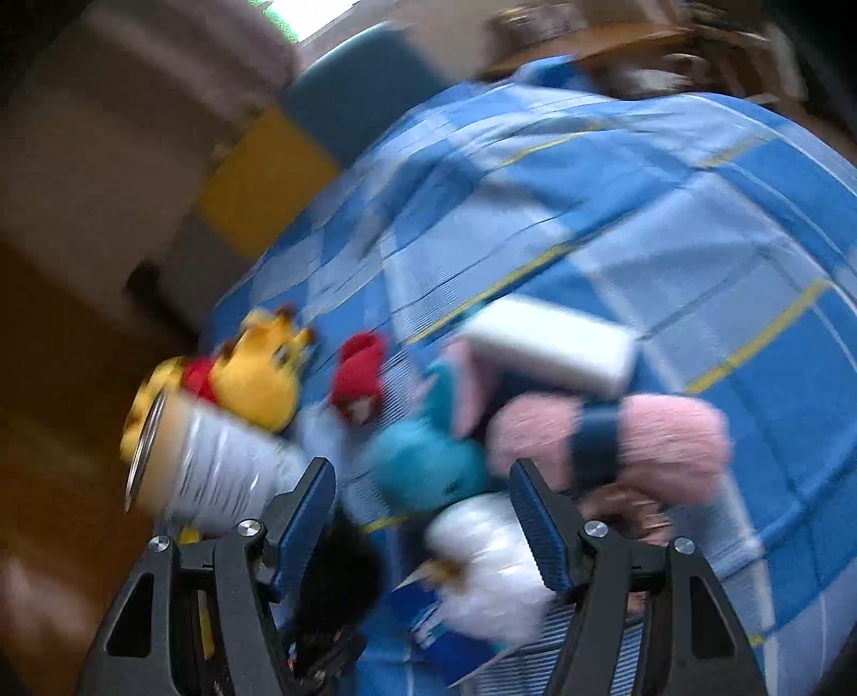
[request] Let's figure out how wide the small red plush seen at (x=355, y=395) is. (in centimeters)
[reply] 4.2
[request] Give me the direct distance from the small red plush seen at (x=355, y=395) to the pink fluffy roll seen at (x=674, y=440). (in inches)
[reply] 9.5
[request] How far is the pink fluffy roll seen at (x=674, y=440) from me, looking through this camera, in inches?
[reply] 4.3
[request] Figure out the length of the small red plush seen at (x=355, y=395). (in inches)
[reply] 3.6
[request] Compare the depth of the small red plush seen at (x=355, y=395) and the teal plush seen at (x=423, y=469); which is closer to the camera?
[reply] teal plush
